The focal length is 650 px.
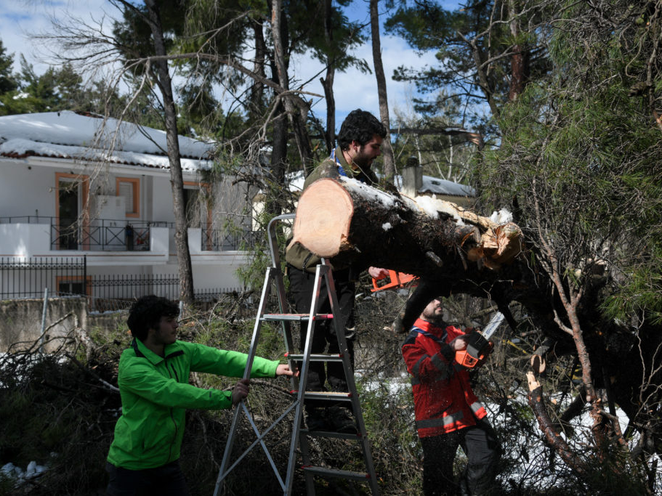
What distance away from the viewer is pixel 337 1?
474 inches

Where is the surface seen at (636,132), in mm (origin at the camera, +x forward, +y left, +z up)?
(4062, -1934, 730)

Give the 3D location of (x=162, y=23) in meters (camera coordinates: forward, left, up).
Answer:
(13.33, 3.47, 4.63)

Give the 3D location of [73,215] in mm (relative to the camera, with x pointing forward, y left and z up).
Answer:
(18423, 7340, 930)

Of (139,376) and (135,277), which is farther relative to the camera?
(135,277)

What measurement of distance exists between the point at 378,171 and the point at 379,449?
6.99 metres

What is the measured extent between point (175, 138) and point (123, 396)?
10.4m

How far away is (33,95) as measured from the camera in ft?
103

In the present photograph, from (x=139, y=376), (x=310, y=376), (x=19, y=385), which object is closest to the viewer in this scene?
(x=139, y=376)

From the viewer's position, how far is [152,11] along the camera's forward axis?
12647 millimetres

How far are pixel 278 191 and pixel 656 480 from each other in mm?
4214

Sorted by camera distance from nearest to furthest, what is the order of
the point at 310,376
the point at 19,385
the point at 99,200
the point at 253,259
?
the point at 310,376 → the point at 19,385 → the point at 253,259 → the point at 99,200

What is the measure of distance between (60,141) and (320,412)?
14.8m

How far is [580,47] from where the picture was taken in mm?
4836

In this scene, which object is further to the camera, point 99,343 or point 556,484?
point 99,343

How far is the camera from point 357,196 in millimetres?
3233

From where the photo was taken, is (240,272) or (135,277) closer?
(240,272)

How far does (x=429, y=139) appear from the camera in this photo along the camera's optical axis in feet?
70.4

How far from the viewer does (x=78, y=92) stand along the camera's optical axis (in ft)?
33.5

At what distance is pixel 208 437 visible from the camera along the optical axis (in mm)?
5004

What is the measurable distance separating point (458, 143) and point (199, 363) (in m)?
12.0

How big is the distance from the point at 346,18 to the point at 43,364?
8.55 metres

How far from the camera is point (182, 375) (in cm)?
357
